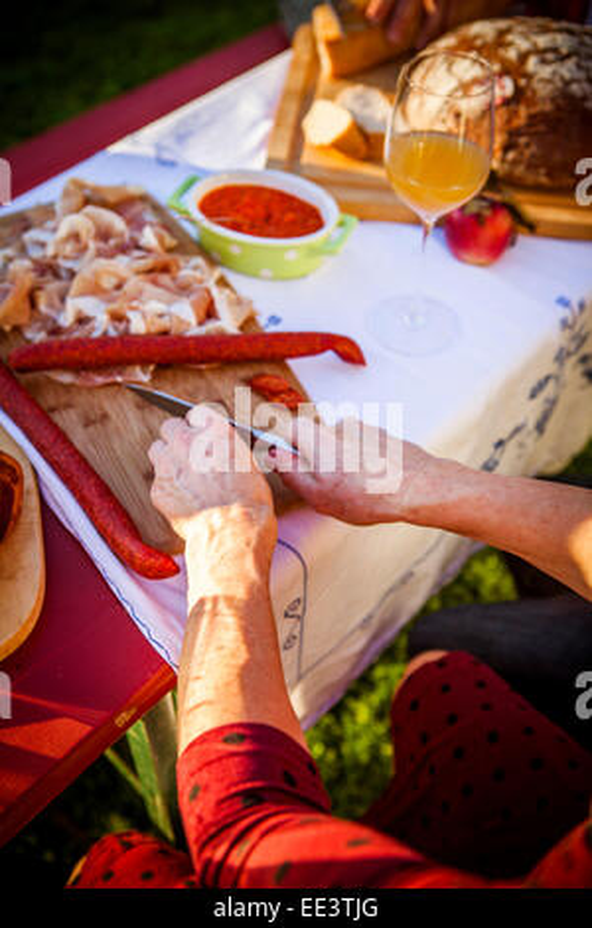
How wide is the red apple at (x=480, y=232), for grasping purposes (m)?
0.061 m
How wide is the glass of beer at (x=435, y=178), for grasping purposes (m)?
0.072 m
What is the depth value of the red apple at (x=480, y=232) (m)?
0.836 m
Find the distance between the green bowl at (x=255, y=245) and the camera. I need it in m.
0.792 m
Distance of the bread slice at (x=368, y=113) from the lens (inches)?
36.6 in
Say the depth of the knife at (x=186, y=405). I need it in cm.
67.6 cm
